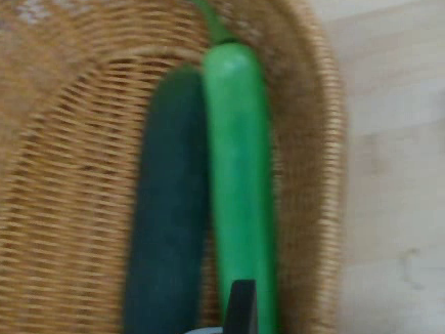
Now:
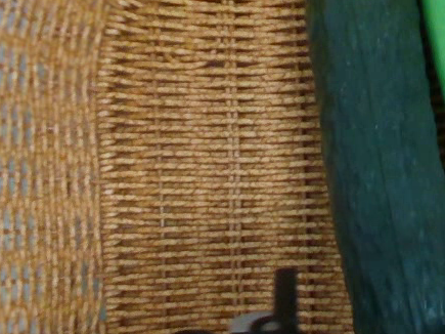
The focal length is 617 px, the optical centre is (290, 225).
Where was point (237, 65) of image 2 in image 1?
[103, 172]
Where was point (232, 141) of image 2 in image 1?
[88, 223]
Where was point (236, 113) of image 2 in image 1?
[96, 204]
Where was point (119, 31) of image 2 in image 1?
[30, 134]
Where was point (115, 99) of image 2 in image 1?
[17, 180]
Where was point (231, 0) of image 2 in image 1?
[109, 128]
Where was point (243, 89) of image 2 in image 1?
[104, 189]
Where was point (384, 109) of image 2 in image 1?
[160, 221]
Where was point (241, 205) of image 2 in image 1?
[86, 268]
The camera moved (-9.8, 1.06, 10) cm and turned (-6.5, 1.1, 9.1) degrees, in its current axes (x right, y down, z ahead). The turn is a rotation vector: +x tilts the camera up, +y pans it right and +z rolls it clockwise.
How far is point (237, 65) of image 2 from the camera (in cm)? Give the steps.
Match in image 1: (103, 172)
Lens distortion: small
Without the rotation = (103, 172) rotated by (6.5, -1.1, -9.1) degrees = (76, 132)
Disparity in x = 76 - 237 = -161 px
Pixels from centre = 76 - 290 = -214 px
Depth = (focal length * move right - pixels from centre * move ahead) / disparity = (617 * (-9.8) - (-214) * 10) / (-161) = (-6046.6 - (-2140)) / (-161) = -3906.6 / (-161) = 24.3 cm
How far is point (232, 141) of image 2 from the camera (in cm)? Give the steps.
Match in image 1: (88, 223)
Lens distortion: small
Without the rotation = (88, 223) rotated by (6.5, -1.1, -9.1) degrees = (71, 186)
Disparity in x = 71 - 232 = -161 px
Pixels from centre = 71 - 290 = -219 px
Depth = (focal length * move right - pixels from centre * move ahead) / disparity = (617 * (-9.8) - (-219) * 10) / (-161) = (-6046.6 - (-2190)) / (-161) = -3856.6 / (-161) = 24.0 cm
